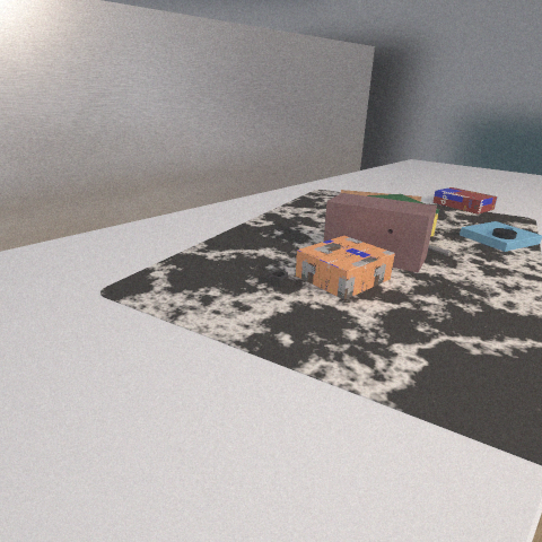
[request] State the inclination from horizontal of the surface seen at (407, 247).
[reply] 90 deg
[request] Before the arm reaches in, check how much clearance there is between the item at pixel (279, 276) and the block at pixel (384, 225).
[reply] 4 inches
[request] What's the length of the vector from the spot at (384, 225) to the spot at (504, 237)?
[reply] 8 inches
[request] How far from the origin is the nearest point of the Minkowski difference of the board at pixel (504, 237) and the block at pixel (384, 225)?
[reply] 4 inches
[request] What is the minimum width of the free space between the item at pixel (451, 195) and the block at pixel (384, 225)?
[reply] 10 inches
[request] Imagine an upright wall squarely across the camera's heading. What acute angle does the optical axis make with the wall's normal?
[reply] 25 deg
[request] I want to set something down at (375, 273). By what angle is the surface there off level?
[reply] 90 deg
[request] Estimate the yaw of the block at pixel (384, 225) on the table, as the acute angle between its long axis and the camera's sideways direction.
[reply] 29 deg
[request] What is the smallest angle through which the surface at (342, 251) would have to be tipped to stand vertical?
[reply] 90 deg
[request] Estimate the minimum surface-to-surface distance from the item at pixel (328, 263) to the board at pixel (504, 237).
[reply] 8 inches
